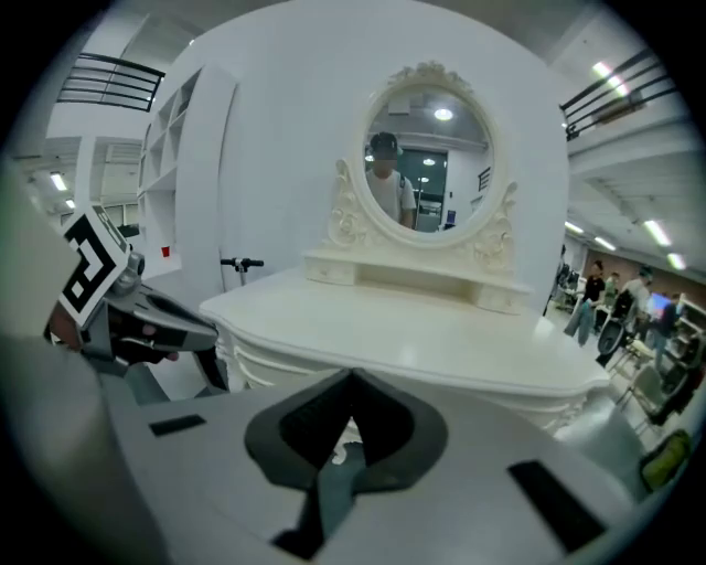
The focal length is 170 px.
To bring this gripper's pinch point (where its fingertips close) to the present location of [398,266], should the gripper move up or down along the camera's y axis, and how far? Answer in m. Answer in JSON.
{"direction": "up", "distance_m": 0.104}

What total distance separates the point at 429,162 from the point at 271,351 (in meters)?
0.71

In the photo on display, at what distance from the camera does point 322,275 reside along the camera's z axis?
515 millimetres

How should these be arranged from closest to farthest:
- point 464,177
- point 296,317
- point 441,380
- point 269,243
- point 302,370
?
point 441,380 → point 302,370 → point 296,317 → point 464,177 → point 269,243

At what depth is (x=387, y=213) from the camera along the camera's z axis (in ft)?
1.79

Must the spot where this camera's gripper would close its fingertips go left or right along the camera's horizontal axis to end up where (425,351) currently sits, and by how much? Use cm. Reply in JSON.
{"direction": "right", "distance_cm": 12.1}

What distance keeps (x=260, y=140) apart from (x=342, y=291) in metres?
0.81

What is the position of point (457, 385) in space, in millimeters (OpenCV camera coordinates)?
(144, 143, 193)

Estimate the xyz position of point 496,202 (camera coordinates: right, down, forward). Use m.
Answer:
(0.469, -0.271, 0.420)

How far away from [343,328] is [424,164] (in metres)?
0.59

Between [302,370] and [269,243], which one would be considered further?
[269,243]

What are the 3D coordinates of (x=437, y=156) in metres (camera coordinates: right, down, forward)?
(0.287, -0.449, 0.464)

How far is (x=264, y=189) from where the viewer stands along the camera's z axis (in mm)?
649

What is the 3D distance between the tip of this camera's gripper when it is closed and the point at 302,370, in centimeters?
18.9

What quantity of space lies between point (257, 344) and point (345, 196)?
1.705 ft

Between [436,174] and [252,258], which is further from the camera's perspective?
[252,258]

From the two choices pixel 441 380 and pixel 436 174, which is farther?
pixel 436 174

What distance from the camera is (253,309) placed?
0.33 m

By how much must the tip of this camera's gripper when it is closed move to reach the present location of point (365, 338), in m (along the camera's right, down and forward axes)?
(0.025, 0.038, 0.167)

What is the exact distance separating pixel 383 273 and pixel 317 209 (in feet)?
1.20

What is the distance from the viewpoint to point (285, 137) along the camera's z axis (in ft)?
1.81

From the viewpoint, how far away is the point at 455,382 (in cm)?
19.5

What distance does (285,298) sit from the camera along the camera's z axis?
397mm

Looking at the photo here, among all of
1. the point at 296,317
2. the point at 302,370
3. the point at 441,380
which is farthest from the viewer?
the point at 296,317

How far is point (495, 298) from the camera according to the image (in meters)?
0.40

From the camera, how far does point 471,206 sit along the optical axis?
1.558ft

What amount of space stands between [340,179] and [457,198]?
1.352 ft
